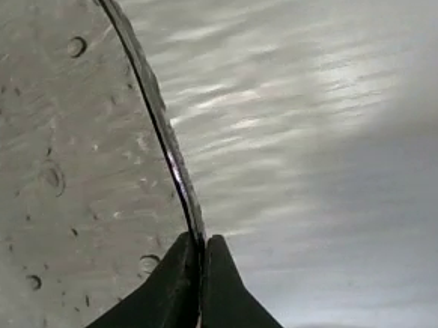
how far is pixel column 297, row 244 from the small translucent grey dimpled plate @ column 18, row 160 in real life about 9.3 cm
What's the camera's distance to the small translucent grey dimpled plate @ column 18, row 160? about 19.1 cm
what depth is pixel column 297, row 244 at about 18.8 cm
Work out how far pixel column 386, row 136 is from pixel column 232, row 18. about 5.7 cm
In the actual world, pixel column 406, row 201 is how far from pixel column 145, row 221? about 7.7 cm
